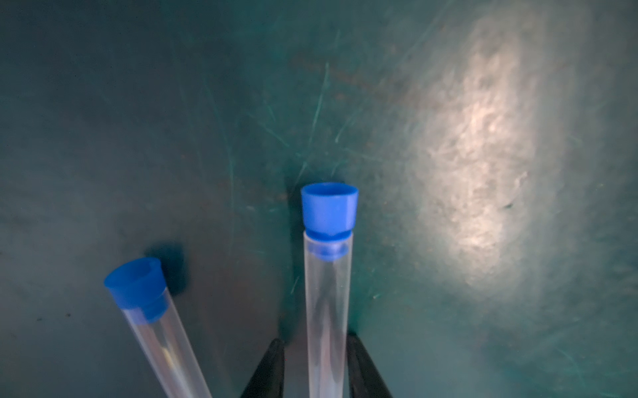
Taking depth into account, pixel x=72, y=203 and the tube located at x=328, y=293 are 0.098 m apart.
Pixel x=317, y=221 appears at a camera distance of 0.065 m.
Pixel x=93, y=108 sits 0.069 m from the camera.
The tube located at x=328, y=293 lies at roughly 0.074 m from the camera.
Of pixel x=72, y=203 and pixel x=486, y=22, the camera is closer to pixel x=486, y=22.
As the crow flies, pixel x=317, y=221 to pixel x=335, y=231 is 0.006 m.
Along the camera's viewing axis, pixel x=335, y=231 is 0.066 m out.
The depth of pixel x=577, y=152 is 0.062 m.
